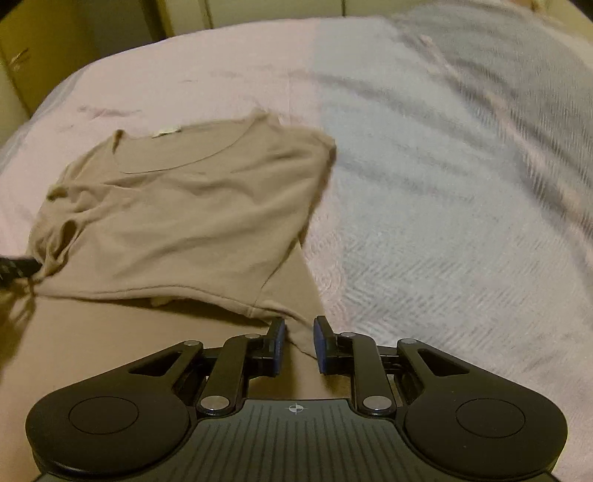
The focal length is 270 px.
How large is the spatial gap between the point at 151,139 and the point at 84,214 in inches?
5.46

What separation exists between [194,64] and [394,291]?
61.3 centimetres

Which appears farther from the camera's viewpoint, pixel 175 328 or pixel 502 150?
pixel 502 150

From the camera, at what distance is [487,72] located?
30.8 cm

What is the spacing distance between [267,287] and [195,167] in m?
0.164

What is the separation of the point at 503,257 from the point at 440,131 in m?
0.170

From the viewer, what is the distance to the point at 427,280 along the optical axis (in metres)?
0.169

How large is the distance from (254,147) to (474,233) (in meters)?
0.224

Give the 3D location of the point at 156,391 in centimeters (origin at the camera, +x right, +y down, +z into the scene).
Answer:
(-3.3, 3.3, 5.9)

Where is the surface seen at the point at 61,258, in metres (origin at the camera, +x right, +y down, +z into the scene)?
(-0.229, -0.003, 0.214)

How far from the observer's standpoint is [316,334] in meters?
0.122

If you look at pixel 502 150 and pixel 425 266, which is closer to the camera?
pixel 425 266

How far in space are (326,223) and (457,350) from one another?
0.424 ft

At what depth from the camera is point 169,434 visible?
4.6 cm

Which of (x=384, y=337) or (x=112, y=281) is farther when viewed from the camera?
(x=112, y=281)

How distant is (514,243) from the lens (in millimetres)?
176

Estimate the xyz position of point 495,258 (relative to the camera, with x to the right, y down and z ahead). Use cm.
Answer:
(16.2, -0.3, 17.1)

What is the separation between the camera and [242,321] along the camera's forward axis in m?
0.168

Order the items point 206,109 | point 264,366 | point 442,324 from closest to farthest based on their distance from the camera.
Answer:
point 264,366, point 442,324, point 206,109

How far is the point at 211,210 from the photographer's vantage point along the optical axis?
21.8cm

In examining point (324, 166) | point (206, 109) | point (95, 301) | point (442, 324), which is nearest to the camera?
point (442, 324)

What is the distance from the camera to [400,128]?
10.45 inches

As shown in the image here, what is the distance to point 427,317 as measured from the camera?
0.511 feet
